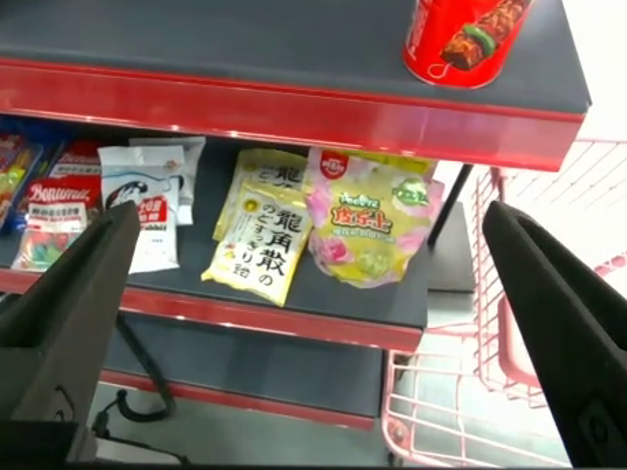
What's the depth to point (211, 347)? 1.023 metres
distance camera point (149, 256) 0.669 metres
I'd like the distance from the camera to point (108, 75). 0.303 metres
